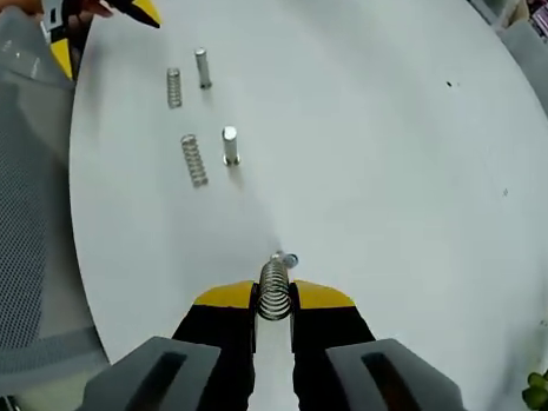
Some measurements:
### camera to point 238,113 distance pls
10.0 in

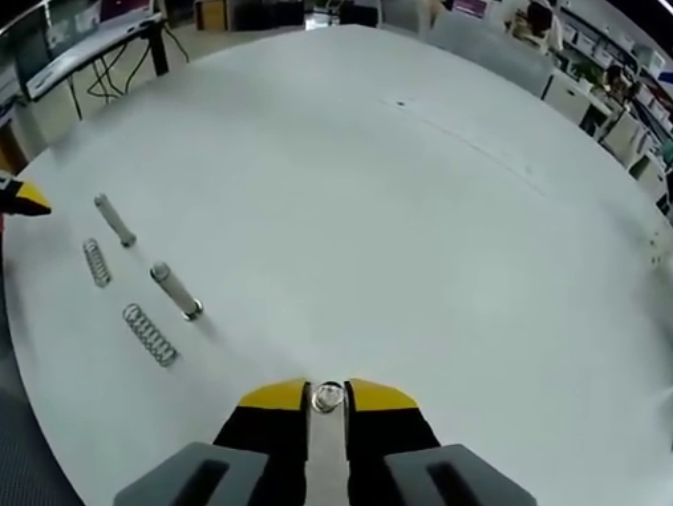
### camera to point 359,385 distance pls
3.9 in

